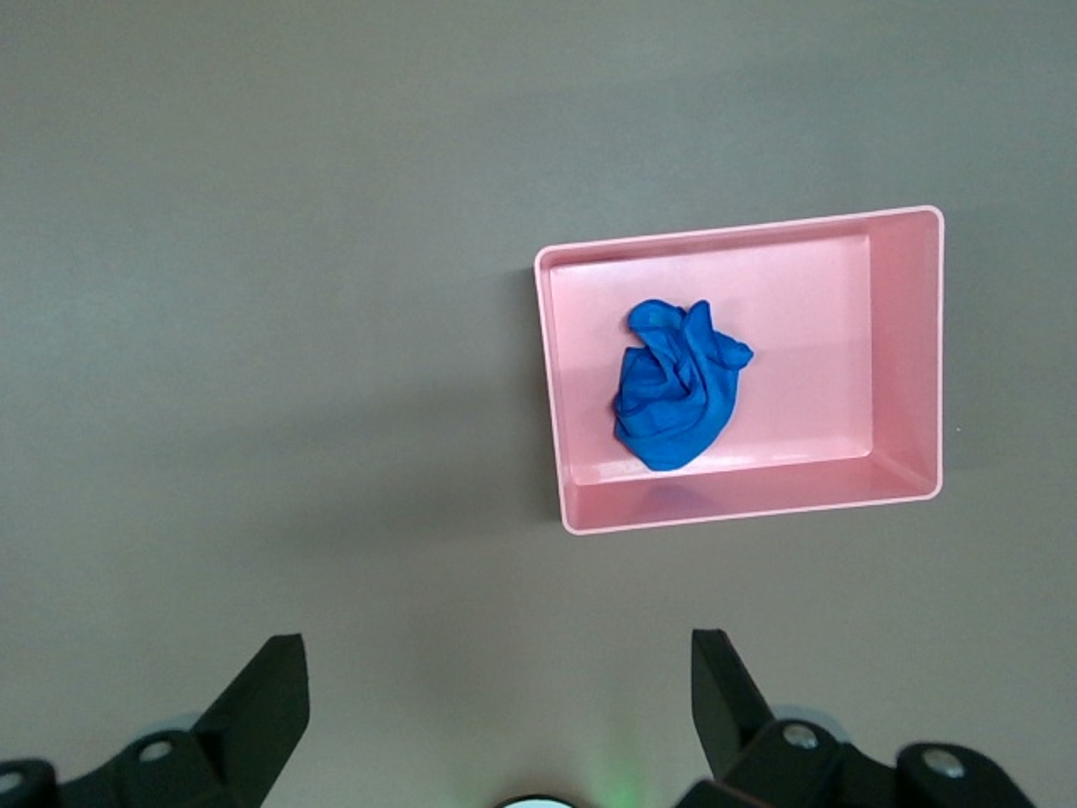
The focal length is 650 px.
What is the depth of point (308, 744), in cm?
70.7
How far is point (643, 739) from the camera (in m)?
0.697
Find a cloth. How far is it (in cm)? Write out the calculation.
Location: (677, 384)
Endpoints: (669, 471), (695, 303)
Size in pixels = √((695 - 669)² + (471 - 303)²) = 170 px
Physical size ≈ 16.2 cm
Distance = focal length × physical size / size in pixels = 650 × 16.2 / 170 = 61.9 cm
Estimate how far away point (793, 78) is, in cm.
56.5
